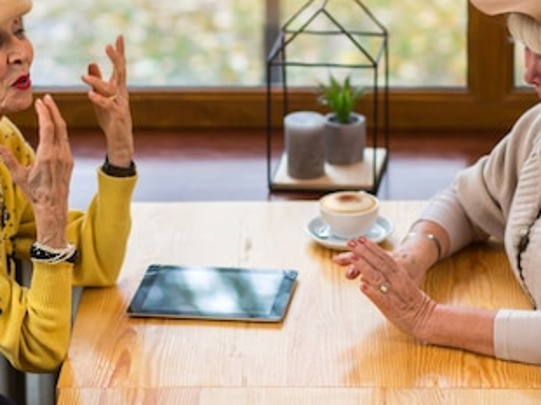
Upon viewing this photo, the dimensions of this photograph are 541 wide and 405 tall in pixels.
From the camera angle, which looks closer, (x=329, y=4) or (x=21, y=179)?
(x=21, y=179)

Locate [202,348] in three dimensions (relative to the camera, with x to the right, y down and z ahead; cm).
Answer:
(-10, 21, 239)

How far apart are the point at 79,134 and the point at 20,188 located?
1299 millimetres

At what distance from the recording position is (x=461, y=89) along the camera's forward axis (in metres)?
3.78

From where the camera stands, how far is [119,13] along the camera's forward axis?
12.4ft

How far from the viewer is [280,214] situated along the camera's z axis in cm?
296

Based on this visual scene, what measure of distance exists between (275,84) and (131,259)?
116 centimetres

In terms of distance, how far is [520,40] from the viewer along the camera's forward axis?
8.27 feet

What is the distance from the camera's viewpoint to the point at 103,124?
2666 mm

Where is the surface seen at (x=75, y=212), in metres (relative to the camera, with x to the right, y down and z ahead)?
(-0.33, 0.02, 2.79)

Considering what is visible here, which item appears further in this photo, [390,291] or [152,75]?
[152,75]

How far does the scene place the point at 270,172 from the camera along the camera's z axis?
132 inches

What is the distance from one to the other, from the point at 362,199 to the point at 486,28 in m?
1.04

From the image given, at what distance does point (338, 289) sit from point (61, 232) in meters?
0.46

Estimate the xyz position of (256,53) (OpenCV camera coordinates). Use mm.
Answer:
(-32, -347, 3796)

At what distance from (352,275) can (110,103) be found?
486 millimetres

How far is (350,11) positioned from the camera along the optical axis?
3.72 metres

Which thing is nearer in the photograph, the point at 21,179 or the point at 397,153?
the point at 21,179

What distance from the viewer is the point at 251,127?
3.81 metres

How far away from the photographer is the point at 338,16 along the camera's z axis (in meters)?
3.72

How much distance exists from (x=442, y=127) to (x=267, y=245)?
1.09 meters
